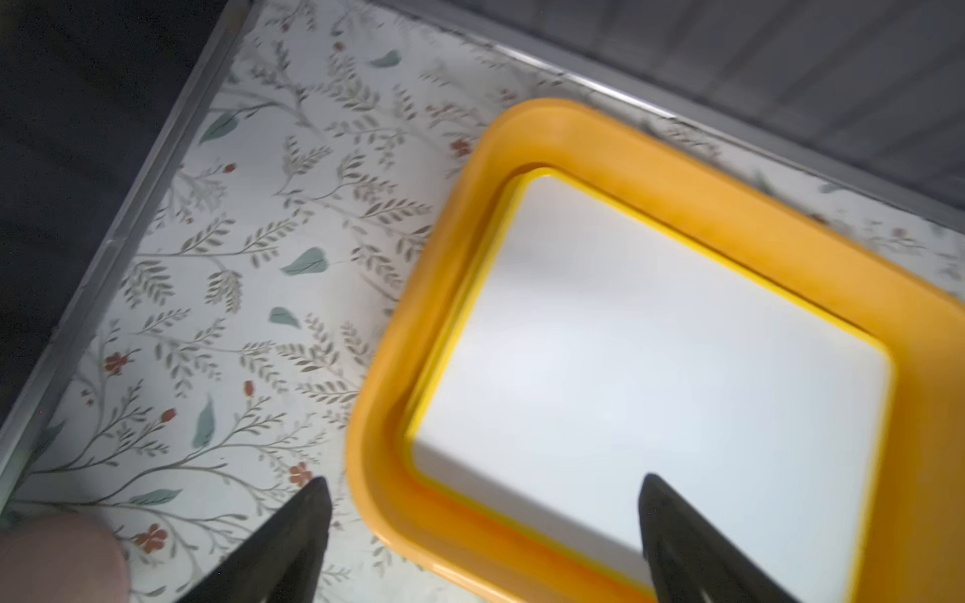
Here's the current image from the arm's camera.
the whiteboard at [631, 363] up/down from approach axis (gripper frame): Down: 46 mm.
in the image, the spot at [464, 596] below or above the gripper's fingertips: Below.
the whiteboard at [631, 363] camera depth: 222 mm.
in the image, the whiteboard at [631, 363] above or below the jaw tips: Above.
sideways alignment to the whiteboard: Right: 98 mm.
